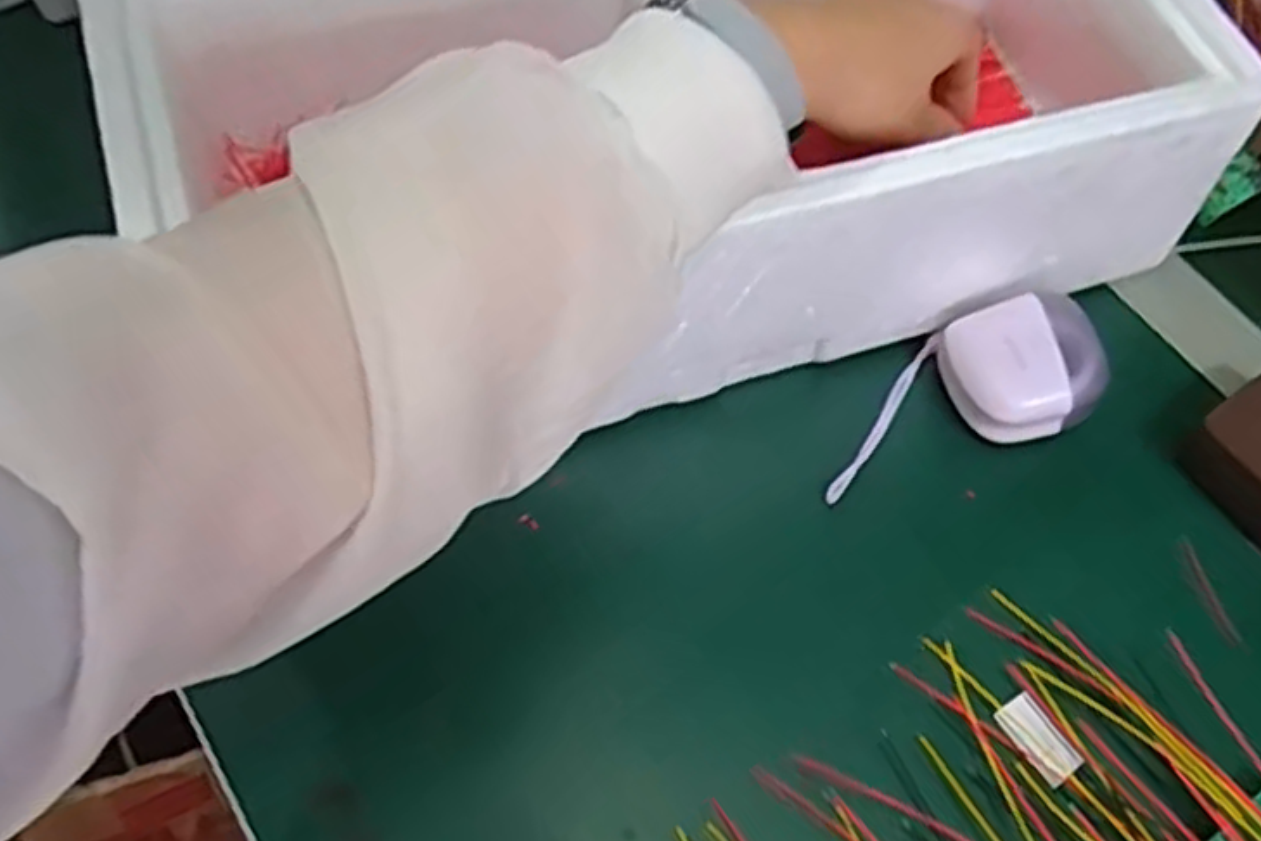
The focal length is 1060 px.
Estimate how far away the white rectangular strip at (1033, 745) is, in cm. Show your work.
Opposite edges: (1007, 702), (1071, 778)
Physical size ≈ 3.4 cm
Size in pixels = √((1071 - 1007)² + (778 - 702)²) = 99 px
Distance from the camera = focal length × physical size / size in pixels = 1060 × 3.4 / 99 = 36.4 cm
